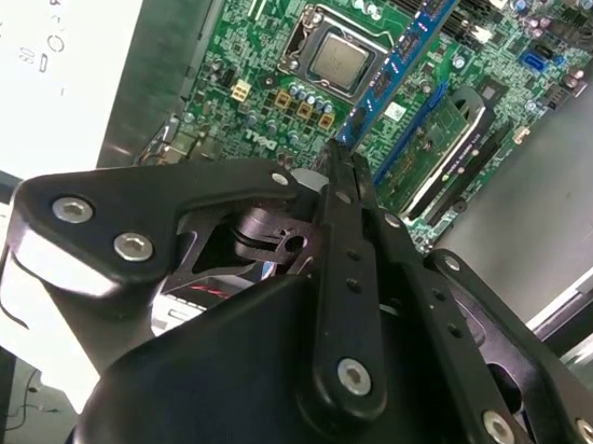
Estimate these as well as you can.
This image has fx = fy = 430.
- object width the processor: 4 cm
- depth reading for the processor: 30 cm
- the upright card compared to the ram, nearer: the ram
